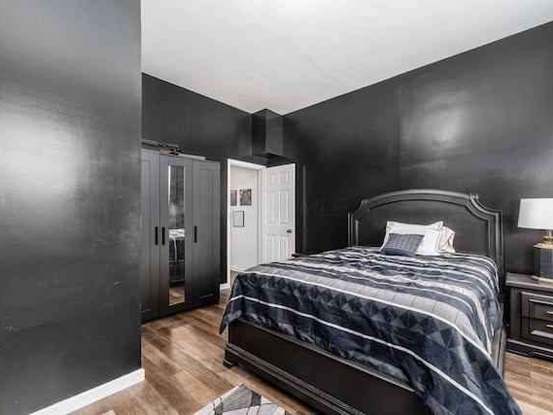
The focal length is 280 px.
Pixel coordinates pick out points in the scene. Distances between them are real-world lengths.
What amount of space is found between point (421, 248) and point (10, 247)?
3.17 m

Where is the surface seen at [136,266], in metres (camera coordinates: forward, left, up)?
(2.06, 1.02, -0.43)

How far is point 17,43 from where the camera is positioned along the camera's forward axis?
1604mm

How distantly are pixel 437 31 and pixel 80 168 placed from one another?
11.0ft

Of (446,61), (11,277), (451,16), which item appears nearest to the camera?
(11,277)

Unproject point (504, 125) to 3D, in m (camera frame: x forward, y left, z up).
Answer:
(2.83, -2.39, 0.85)

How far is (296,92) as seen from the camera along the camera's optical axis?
13.5 ft

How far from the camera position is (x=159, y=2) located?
94.9 inches

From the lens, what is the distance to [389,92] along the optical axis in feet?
12.1

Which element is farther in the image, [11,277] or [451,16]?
[451,16]

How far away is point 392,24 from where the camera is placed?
8.63ft

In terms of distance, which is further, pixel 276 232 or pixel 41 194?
pixel 276 232

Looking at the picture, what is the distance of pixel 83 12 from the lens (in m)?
1.84

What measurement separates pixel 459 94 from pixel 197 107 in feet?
11.3

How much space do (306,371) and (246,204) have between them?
4097 mm

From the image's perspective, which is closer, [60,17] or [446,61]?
[60,17]

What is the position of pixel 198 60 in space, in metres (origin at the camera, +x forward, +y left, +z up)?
(3.32, 0.92, 1.74)

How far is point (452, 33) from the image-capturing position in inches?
108

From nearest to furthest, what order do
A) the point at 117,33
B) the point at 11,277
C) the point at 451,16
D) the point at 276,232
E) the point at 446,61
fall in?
the point at 11,277
the point at 117,33
the point at 451,16
the point at 446,61
the point at 276,232

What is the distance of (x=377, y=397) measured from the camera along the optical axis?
1400 millimetres

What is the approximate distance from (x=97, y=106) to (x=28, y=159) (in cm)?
53

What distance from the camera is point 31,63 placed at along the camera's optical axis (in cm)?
165

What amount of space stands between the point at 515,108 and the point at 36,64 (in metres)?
4.01
